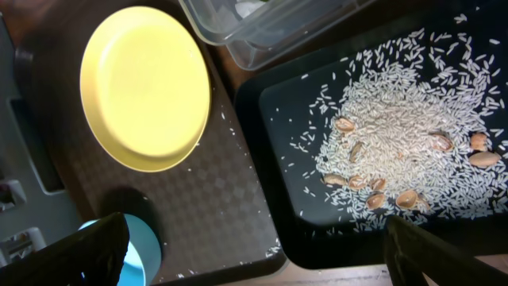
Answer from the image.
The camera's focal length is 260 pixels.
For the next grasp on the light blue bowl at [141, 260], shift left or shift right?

The light blue bowl at [141, 260]? left.

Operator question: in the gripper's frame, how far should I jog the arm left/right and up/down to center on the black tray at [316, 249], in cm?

Aligning the claw with the black tray at [316, 249] in the gripper frame takes 6.6 cm to the right and 14.0 cm down.

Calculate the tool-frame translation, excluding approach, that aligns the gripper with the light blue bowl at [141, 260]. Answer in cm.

It's 13.1 cm to the left and 18.1 cm down in the gripper's frame.

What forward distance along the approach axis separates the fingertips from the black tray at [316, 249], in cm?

Estimated 12.3 cm.

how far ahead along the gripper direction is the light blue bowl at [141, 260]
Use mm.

143 mm along the approach axis.

